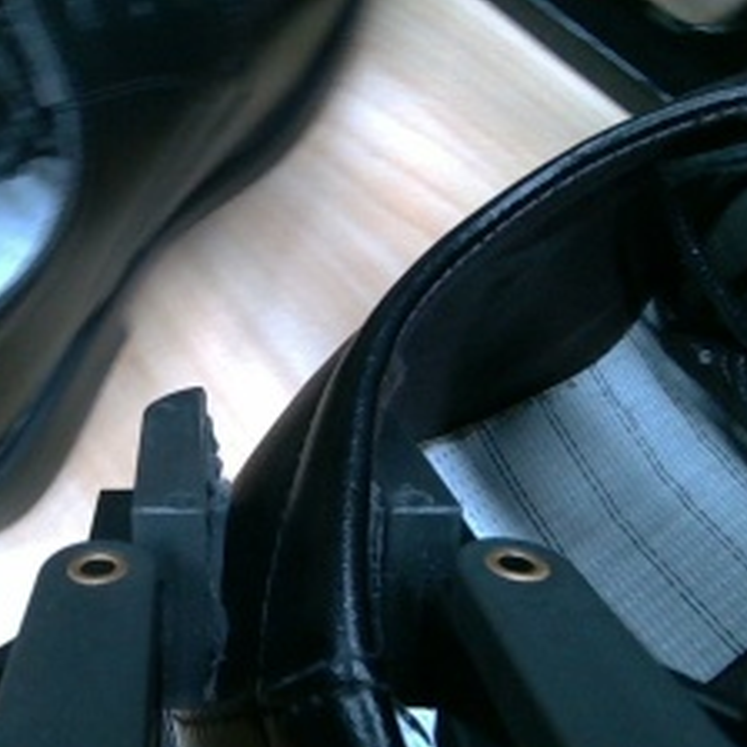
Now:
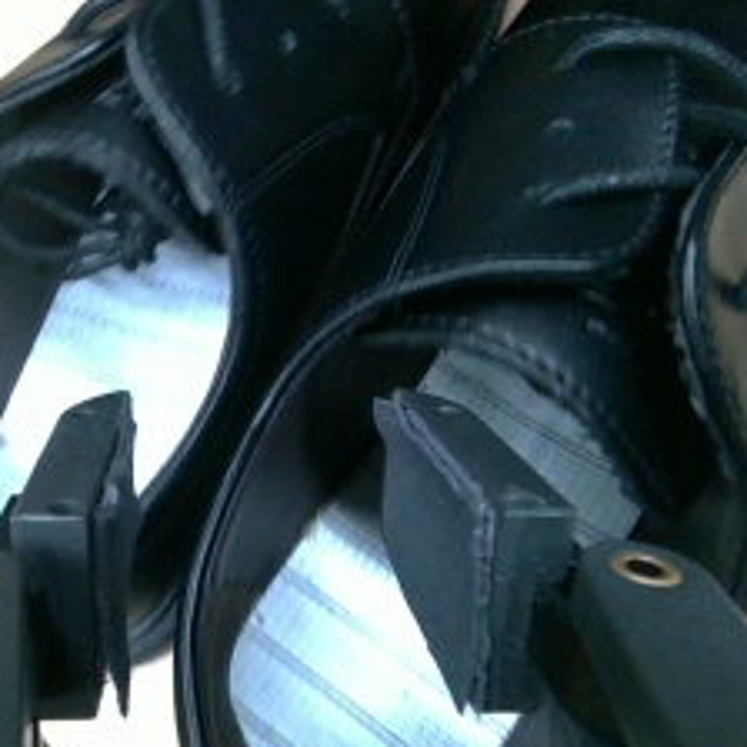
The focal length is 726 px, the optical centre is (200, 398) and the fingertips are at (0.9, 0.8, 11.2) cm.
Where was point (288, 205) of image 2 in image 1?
[120, 123]
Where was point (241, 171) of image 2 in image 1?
[90, 81]
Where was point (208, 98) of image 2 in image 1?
[66, 26]
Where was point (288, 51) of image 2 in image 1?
[138, 14]
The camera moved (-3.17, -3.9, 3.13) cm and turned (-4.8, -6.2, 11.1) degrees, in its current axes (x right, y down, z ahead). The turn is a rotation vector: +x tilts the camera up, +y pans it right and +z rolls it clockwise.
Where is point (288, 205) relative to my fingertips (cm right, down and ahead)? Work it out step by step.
Match in image 1: (120, 123)
Lens distortion: small
Without the rotation = (120, 123) rotated by (4.8, 6.2, -11.1) degrees = (138, 68)
Shift in x = 138 - 288 = -150 px
Pixels from centre = 138 - 200 = -62 px
Depth = (focal length * move right - pixels from centre * move ahead) / shift = (726 * (-3.17) - (-62) * 3.13) / (-150) = (-2301.42 - (-194.06)) / (-150) = -2107.36 / (-150) = 14.0 cm
Right of the camera = (x - centre x) * depth / focal length = (288 - 200) * 14.0 / 726 = 1.7 cm
Down from the camera = (y - centre y) * depth / focal length = (205 - 398) * 14.0 / 726 = -3.7 cm
Offset = (right, down, depth) - fingertips = (1.7, -3.7, 14.0) - (0.9, 0.8, 11.2) = (0.8, -4.5, 2.8) cm
Would the fingertips close on that exact spot? no
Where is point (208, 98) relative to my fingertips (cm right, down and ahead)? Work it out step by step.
Match in image 1: (66, 26)
Lens distortion: small
Without the rotation = (66, 26) rotated by (4.8, 6.2, -11.1) degrees = (65, -19)
Shift in x = 65 - 208 = -143 px
Pixels from centre = 65 - 200 = -135 px
Depth = (focal length * move right - pixels from centre * move ahead) / shift = (726 * (-3.17) - (-135) * 3.13) / (-143) = (-2301.42 - (-422.55)) / (-143) = -1878.87 / (-143) = 13.1 cm
Right of the camera = (x - centre x) * depth / focal length = (208 - 200) * 13.1 / 726 = 0.1 cm
Down from the camera = (y - centre y) * depth / focal length = (98 - 398) * 13.1 / 726 = -5.4 cm
Offset = (right, down, depth) - fingertips = (0.1, -5.4, 13.1) - (0.9, 0.8, 11.2) = (-0.8, -6.2, 1.9) cm
Would the fingertips close on that exact spot? no
